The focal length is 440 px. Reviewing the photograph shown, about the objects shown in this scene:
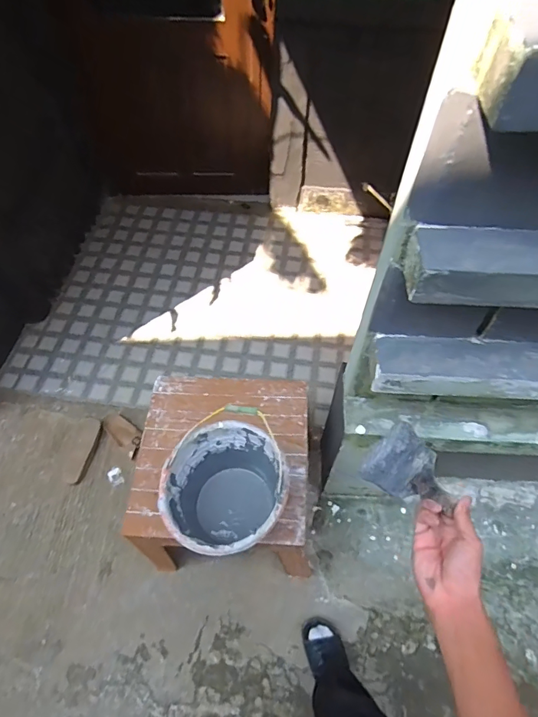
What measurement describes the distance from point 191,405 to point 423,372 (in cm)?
66.2

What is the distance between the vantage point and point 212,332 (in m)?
1.97

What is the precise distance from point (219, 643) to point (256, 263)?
1.58 metres

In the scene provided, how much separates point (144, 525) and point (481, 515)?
3.561 ft

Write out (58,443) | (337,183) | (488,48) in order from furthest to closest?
(337,183) → (58,443) → (488,48)

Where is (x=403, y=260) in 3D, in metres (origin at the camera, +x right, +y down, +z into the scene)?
(0.220, -0.161, 0.727)

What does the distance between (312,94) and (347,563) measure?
6.189ft

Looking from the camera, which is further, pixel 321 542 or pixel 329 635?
pixel 321 542

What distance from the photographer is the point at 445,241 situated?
662mm

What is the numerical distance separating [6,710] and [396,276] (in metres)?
1.55

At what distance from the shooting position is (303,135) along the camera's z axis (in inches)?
82.15

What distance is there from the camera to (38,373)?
183.7 centimetres

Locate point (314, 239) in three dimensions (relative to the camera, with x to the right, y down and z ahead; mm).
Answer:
(232, -613, 2281)

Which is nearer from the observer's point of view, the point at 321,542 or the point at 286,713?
the point at 286,713

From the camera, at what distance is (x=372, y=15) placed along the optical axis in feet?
5.72

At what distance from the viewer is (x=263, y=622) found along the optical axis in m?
1.34

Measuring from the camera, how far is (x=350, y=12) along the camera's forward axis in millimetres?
1738

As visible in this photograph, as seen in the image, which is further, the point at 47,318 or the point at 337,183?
the point at 337,183

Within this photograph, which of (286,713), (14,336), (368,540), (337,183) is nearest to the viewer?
(286,713)

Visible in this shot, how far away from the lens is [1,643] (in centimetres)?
133.0

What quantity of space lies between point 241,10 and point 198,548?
205.3cm

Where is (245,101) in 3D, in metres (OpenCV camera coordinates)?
(-0.124, -1.334, 2.302)

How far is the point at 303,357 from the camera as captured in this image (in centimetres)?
186.8
